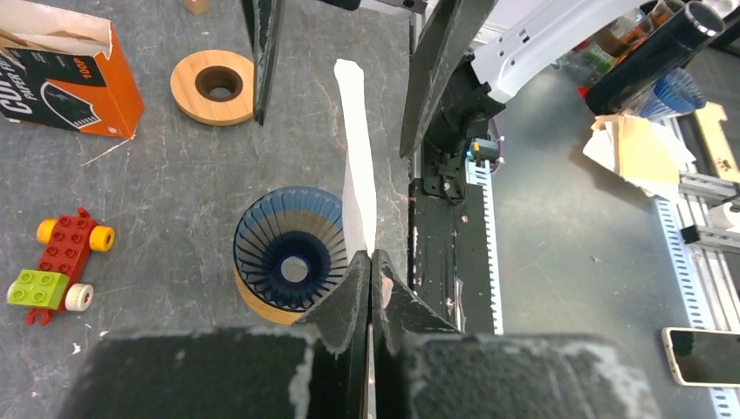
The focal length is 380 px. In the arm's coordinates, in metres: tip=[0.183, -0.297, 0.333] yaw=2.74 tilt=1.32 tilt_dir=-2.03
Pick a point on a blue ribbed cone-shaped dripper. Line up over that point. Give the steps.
Blue ribbed cone-shaped dripper: at (289, 236)
Where the gripper would land: (312, 341)
Gap right in the image ~ -0.035 m
Gap up in the image ~ 0.071 m
Image right, in the arm's axes = (cos(yaw), sin(yaw)) = (cos(2.74), sin(2.74)) = (-0.920, 0.391)
Image up, in the arm's axes = (-sin(yaw), cos(yaw)) = (-0.391, -0.920)
Move = gap right * image right + gap up * image up = -0.035 * (-0.920, 0.391) + 0.071 * (-0.391, -0.920) = (0.004, -0.079) m
Goal = tip + move = (0.183, -0.297) + (0.004, -0.079) = (0.187, -0.376) m
Distance to move = sqrt(0.004**2 + (-0.079)**2) = 0.079 m
Lined up before the move (within 0.02 m)? 0.079 >= 0.02, so no
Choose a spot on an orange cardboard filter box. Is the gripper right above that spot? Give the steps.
Orange cardboard filter box: at (68, 85)
Where the gripper would land: (312, 341)
Gap right in the image ~ -0.273 m
Gap up in the image ~ 0.236 m
Image right, in the arm's axes = (cos(yaw), sin(yaw)) = (cos(2.74), sin(2.74)) = (-0.920, 0.391)
Image up, in the arm's axes = (-sin(yaw), cos(yaw)) = (-0.391, -0.920)
Move = gap right * image right + gap up * image up = -0.273 * (-0.920, 0.391) + 0.236 * (-0.391, -0.920) = (0.159, -0.324) m
Goal = tip + move = (0.183, -0.297) + (0.159, -0.324) = (0.342, -0.621) m
Distance to move = sqrt(0.159**2 + (-0.324)**2) = 0.361 m
Lined up (within 0.02 m)? 0.361 >= 0.02, so no
